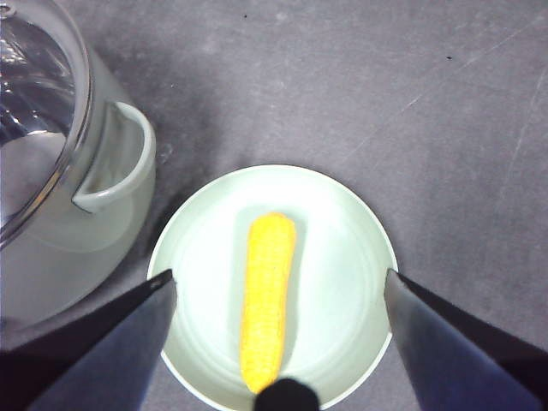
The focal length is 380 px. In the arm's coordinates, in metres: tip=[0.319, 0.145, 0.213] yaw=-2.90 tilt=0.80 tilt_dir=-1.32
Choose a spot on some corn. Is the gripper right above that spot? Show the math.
Corn: at (271, 240)
Spot straight below the gripper: (278, 333)
Offset right in the image ≈ -0.007 m
Offset up in the image ≈ 0.069 m
Image right, in the arm's axes = (cos(yaw), sin(yaw)) = (cos(-2.90), sin(-2.90)) = (-0.971, -0.239)
Image up, in the arm's axes = (-sin(yaw), cos(yaw)) = (0.239, -0.971)
Move = offset right · image right + offset up · image up = -0.007 · (-0.971, -0.239) + 0.069 · (0.239, -0.971) = (0.023, -0.065) m
Target = tip + move = (0.319, 0.145) + (0.023, -0.065) = (0.342, 0.080) m
Distance to move = √(0.023² + (-0.065)²) = 0.069 m
Lined up (within 0.02 m)? 0.069 ≥ 0.02, so no
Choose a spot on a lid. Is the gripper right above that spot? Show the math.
Lid: at (44, 73)
Spot straight below the gripper: (278, 333)
Offset right in the image ≈ -0.200 m
Offset up in the image ≈ 0.203 m
Image right, in the arm's axes = (cos(yaw), sin(yaw)) = (cos(-2.90), sin(-2.90)) = (-0.971, -0.239)
Image up, in the arm's axes = (-sin(yaw), cos(yaw)) = (0.239, -0.971)
Move = offset right · image right + offset up · image up = -0.200 · (-0.971, -0.239) + 0.203 · (0.239, -0.971) = (0.243, -0.149) m
Target = tip + move = (0.319, 0.145) + (0.243, -0.149) = (0.562, -0.004) m
Distance to move = √(0.243² + (-0.149)²) = 0.285 m
Lined up (within 0.02 m)? 0.285 ≥ 0.02, so no
